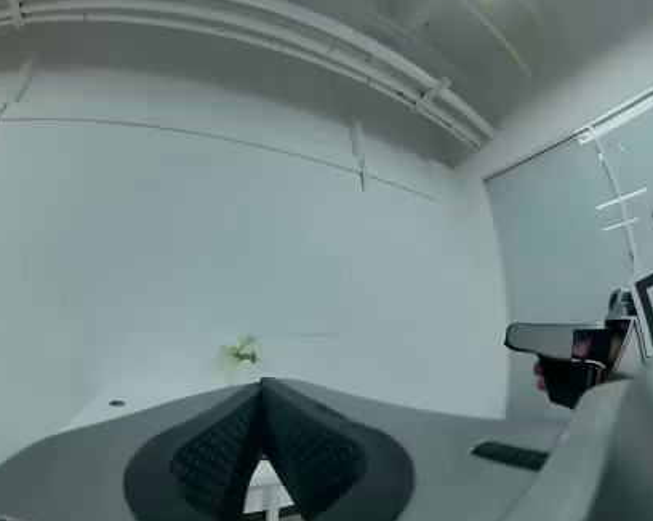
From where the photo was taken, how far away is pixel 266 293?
123.5 cm

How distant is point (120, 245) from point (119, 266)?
10.7cm

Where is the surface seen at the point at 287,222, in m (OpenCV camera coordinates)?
(-0.227, -0.224, 1.409)

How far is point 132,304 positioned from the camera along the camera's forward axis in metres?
0.865

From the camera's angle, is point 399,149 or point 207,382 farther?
point 399,149

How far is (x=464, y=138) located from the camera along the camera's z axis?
2.354 metres

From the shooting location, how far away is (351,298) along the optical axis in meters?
1.516

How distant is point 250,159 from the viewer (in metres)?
1.390

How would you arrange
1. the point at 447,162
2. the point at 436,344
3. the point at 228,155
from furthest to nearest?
the point at 447,162 > the point at 436,344 > the point at 228,155

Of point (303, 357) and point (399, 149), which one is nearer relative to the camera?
point (303, 357)

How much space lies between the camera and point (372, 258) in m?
1.689

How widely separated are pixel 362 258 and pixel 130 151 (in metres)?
1.590

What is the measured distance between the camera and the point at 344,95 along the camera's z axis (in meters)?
2.127

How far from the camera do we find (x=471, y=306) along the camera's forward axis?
2248mm

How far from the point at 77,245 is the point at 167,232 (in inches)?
18.37

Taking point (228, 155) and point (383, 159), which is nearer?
point (228, 155)

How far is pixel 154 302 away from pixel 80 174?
84.0 centimetres

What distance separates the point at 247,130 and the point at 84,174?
1056 mm

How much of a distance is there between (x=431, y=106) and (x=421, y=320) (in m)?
1.796

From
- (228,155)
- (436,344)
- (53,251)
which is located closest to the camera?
(53,251)

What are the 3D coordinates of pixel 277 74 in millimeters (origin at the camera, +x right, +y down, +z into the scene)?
(-342, -1622, 1756)

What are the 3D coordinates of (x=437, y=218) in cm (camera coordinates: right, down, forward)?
(106.1, -39.1, 228.4)

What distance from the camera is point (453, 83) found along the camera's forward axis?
2195 millimetres
